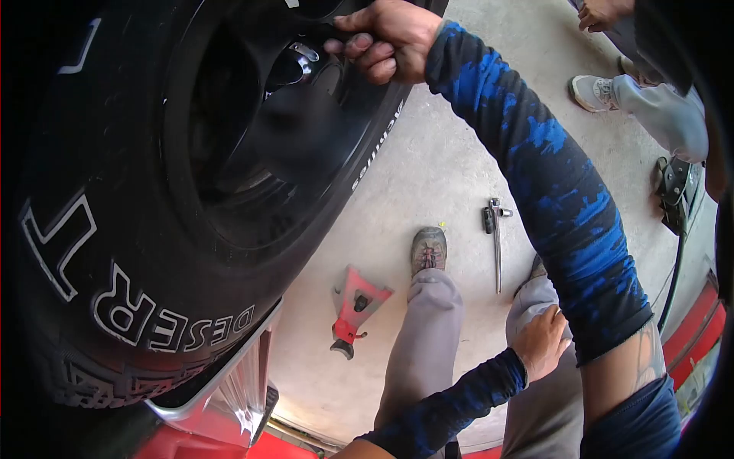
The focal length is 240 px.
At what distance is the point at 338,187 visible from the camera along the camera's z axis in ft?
1.458

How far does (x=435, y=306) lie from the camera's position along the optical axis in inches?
22.44

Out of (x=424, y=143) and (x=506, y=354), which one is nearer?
(x=506, y=354)

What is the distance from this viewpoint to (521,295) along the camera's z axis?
60.7 cm

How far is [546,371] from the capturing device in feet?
0.757

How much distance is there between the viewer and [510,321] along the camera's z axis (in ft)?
1.967

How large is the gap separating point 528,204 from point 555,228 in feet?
0.103

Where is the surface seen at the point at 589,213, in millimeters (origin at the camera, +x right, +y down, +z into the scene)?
(163, -24, 122)

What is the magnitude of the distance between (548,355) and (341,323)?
58.5 centimetres

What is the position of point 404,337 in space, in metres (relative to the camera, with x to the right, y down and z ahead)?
(0.070, 0.217, 0.520)

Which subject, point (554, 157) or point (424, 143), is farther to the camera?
point (424, 143)

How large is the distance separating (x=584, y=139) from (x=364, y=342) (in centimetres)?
119.6

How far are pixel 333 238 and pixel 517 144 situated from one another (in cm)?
69.1

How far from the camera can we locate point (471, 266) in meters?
0.710

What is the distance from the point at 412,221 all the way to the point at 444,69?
1.789 feet

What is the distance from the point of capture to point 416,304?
1.966 ft

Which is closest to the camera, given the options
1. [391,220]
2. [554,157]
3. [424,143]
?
[554,157]

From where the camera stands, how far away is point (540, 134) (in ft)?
0.426

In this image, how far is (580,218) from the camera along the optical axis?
0.128 m

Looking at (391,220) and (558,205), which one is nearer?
(558,205)

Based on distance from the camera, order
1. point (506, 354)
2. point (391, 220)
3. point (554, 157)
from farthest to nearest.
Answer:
point (391, 220), point (506, 354), point (554, 157)

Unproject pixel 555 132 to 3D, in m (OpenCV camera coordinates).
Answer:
(0.138, -0.086, 0.124)

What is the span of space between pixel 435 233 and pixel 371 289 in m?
0.291
